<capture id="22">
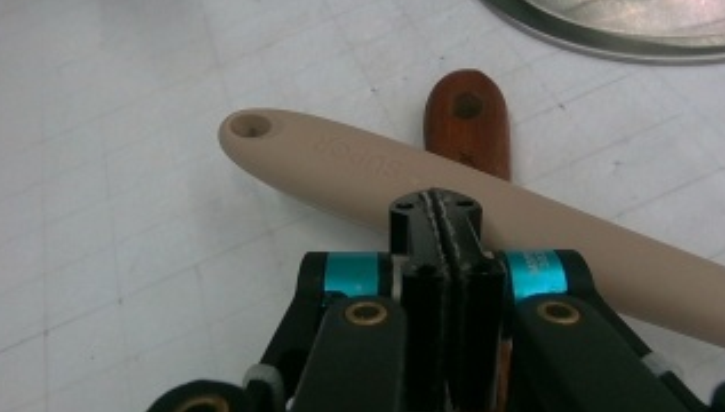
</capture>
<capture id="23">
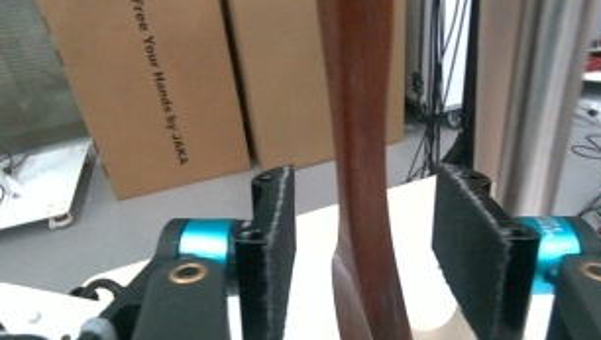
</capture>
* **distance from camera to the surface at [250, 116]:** 1.910 metres
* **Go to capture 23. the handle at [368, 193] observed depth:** 0.089 metres
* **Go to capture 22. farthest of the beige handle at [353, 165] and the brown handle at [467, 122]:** The brown handle
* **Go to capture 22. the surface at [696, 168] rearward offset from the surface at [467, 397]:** 0.053 metres
